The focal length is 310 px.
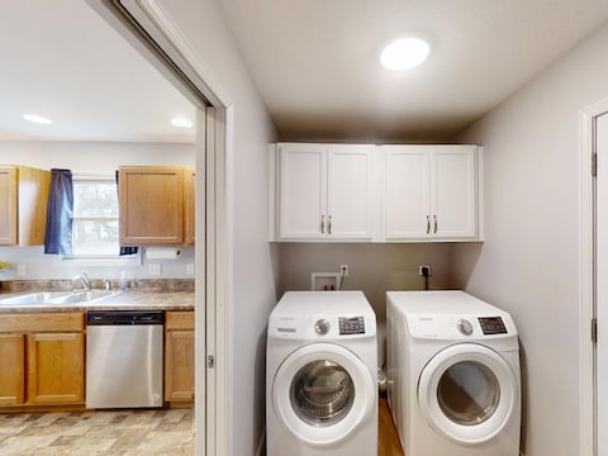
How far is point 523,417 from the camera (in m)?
1.71

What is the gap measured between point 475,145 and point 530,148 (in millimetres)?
711

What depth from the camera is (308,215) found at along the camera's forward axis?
236 cm

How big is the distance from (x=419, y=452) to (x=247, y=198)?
173 cm

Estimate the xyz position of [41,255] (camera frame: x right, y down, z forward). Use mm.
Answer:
(-2440, 256, 3181)

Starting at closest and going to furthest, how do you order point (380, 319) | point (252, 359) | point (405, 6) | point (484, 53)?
point (405, 6)
point (484, 53)
point (252, 359)
point (380, 319)

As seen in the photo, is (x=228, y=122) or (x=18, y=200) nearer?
(x=228, y=122)

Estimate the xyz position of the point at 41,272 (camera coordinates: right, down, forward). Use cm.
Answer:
(-245, 42, 319)

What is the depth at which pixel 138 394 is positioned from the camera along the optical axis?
263cm

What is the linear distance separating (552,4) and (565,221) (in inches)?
37.4

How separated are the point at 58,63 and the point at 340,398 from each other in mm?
2472

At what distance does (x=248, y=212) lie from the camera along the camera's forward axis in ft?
5.76

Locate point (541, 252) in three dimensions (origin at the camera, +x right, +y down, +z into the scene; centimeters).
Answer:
(131, 14, 156)

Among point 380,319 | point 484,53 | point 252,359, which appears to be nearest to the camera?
point 484,53

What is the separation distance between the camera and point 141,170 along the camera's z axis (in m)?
2.95

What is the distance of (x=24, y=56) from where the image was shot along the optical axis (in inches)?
68.3

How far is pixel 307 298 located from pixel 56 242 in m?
2.48

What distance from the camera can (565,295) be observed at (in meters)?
1.39

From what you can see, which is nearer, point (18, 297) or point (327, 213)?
point (327, 213)

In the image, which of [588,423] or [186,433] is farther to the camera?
[186,433]

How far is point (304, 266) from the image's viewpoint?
113 inches

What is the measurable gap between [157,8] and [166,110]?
1764 mm

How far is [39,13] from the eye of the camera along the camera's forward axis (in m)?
1.40
